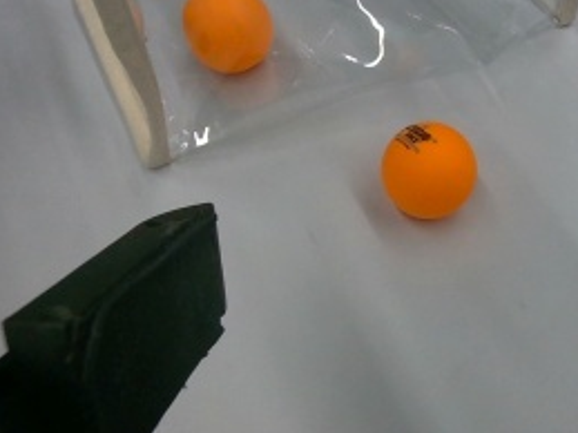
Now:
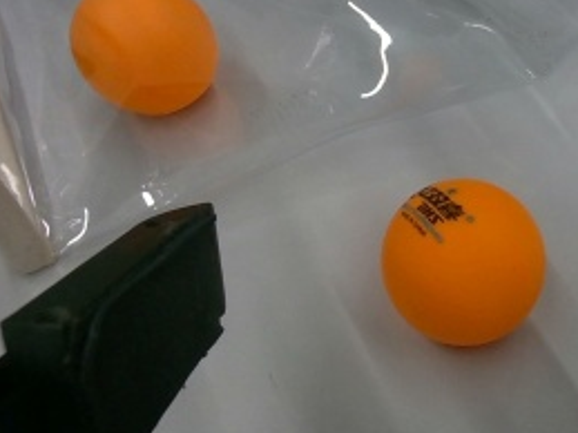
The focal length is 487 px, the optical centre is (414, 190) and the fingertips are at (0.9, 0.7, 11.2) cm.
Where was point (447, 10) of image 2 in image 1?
[426, 14]
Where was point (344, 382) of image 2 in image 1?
[354, 238]
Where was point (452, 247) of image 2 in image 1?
[424, 156]
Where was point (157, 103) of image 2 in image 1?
[231, 66]
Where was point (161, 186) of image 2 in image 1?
[233, 122]
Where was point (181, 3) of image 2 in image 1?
out of view
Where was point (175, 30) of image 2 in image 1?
[250, 18]
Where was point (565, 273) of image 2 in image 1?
[492, 187]
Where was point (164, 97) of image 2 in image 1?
[236, 63]
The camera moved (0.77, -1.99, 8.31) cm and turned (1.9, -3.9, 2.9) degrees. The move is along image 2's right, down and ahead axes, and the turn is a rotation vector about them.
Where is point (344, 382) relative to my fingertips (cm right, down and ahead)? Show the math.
Match in image 1: (354, 238)
Lens distortion: small
Without the rotation = (354, 238) rotated by (-1.9, 3.9, -2.9) degrees = (390, 256)
Shift in y = 256 - 382 = -126 px
Pixels from centre = 256 - 190 = 66 px
Depth = (focal length * move down - pixels from centre * move ahead) / shift = (487 * (-1.99) - 66 * 8.31) / (-126) = (-969.13 - 548.46) / (-126) = -1517.59 / (-126) = 12.0 cm
Right of the camera = (x - centre x) * depth / focal length = (344 - 414) * 12.0 / 487 = -1.7 cm
Down from the camera = (y - centre y) * depth / focal length = (382 - 190) * 12.0 / 487 = 4.7 cm
From the fingertips = (right, down, depth) - fingertips = (-1.7, 4.7, 12.0) - (0.9, 0.7, 11.2) = (-2.6, 4.0, 0.8) cm
Is that point where the fingertips would close? no
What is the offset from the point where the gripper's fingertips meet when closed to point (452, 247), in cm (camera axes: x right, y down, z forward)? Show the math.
Match in image 1: (424, 156)
Lens distortion: small
Without the rotation = (424, 156) rotated by (-1.9, 3.9, -2.9) degrees = (456, 171)
Shift in y = 171 - 247 = -76 px
Pixels from centre = 171 - 190 = -19 px
Depth = (focal length * move down - pixels from centre * move ahead) / shift = (487 * (-1.99) - (-19) * 8.31) / (-76) = (-969.13 - (-157.89)) / (-76) = -811.24 / (-76) = 10.7 cm
Right of the camera = (x - centre x) * depth / focal length = (452 - 414) * 10.7 / 487 = 0.8 cm
Down from the camera = (y - centre y) * depth / focal length = (247 - 190) * 10.7 / 487 = 1.3 cm
From the fingertips = (right, down, depth) - fingertips = (0.8, 1.3, 10.7) - (0.9, 0.7, 11.2) = (-0.1, 0.6, -0.5) cm
Is that point where the fingertips would close? yes
